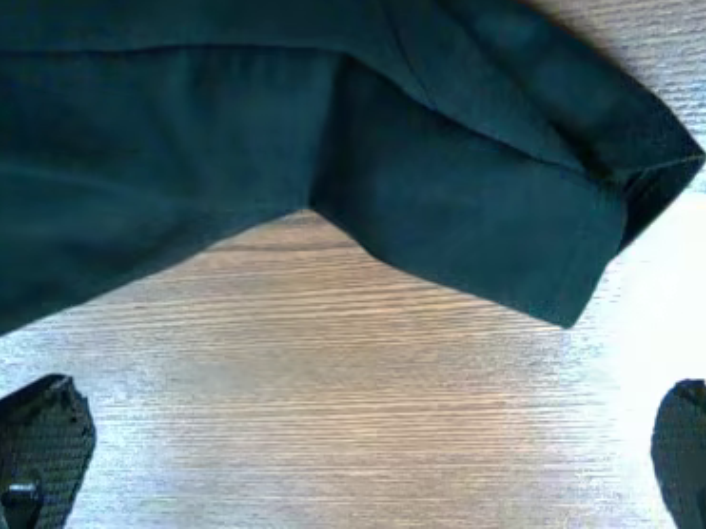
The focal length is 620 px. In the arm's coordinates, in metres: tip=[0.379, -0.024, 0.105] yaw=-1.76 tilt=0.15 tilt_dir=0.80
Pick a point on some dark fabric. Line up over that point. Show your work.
Dark fabric: at (48, 120)
Where the gripper would land: (413, 195)
Error right in the image ≈ -0.121 m
Error up in the image ≈ 0.016 m
Image right, in the arm's axes = (cos(yaw), sin(yaw)) = (cos(-1.76), sin(-1.76)) = (-0.188, -0.982)
Image up, in the arm's axes = (-sin(yaw), cos(yaw)) = (0.982, -0.188)
Move = error right · image right + error up · image up = -0.121 · (-0.188, -0.982) + 0.016 · (0.982, -0.188) = (0.038, 0.116) m
Target = tip + move = (0.379, -0.024) + (0.038, 0.116) = (0.417, 0.092) m
Distance to move = √(0.038² + 0.116²) = 0.122 m
Already lined up (within 0.02 m)? 0.122 ≥ 0.02, so no
